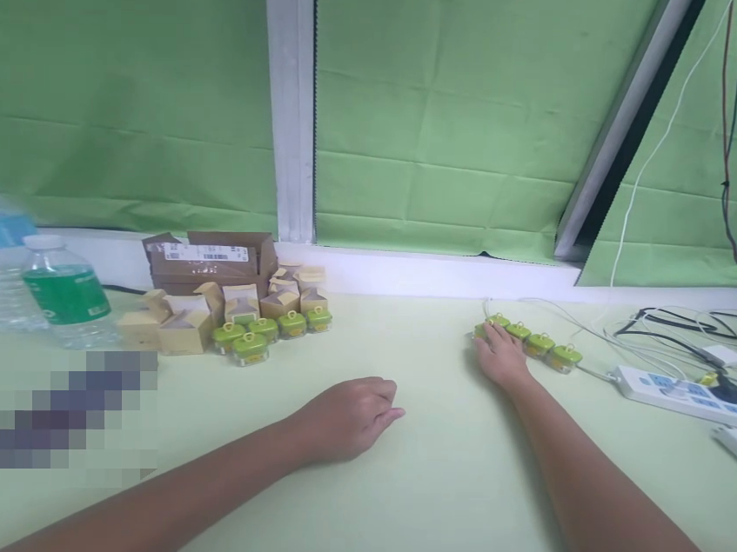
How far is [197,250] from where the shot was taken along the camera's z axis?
539 mm

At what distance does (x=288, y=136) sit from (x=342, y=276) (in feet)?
1.42

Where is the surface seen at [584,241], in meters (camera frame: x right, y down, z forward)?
(0.649, -0.137, 0.739)

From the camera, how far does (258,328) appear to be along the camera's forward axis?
52.7cm

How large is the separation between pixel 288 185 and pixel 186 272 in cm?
32.2

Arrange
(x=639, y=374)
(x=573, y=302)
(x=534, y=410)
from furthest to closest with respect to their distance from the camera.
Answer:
1. (x=573, y=302)
2. (x=639, y=374)
3. (x=534, y=410)

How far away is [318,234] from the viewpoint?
76.0cm

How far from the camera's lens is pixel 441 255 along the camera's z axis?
0.73 meters

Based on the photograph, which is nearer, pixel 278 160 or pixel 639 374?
pixel 639 374

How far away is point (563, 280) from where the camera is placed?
2.464 ft

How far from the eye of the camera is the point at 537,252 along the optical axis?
0.81 metres

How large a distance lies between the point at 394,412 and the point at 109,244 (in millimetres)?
794

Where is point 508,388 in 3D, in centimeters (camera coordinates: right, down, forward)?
(20.1, 21.6, 38.6)

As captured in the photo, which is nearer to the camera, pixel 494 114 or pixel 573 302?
pixel 494 114

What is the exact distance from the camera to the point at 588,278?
0.72 m

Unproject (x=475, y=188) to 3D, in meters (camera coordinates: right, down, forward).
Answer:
(0.279, -0.303, 0.675)

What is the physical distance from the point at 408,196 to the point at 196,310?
54.1 centimetres

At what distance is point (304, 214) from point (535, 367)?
2.207 feet

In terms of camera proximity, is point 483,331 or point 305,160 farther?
point 305,160

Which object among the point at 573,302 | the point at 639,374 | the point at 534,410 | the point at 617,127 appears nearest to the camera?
the point at 534,410

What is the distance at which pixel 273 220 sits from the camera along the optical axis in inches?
31.00

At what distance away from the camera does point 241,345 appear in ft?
1.57

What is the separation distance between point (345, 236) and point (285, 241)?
5.90 inches
